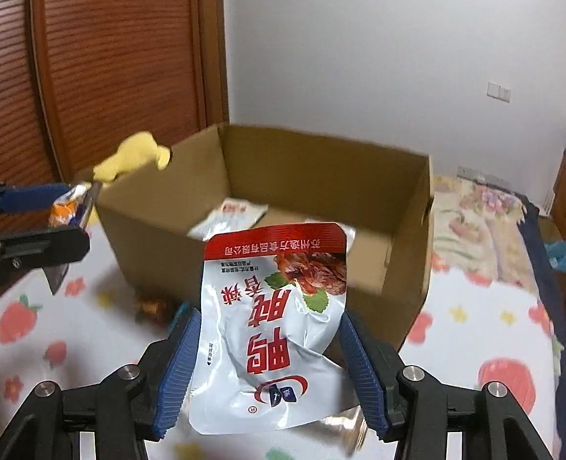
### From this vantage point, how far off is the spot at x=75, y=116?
71.8 centimetres

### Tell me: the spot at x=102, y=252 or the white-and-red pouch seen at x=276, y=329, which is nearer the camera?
the white-and-red pouch seen at x=276, y=329

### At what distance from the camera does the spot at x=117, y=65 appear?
79.0 centimetres

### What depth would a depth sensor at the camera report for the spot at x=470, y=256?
81.2 centimetres

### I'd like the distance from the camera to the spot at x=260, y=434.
20.1 centimetres

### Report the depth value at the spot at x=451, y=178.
120.6 centimetres

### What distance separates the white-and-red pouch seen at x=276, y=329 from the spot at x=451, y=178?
136.6 centimetres

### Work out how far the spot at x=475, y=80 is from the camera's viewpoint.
144.9 centimetres

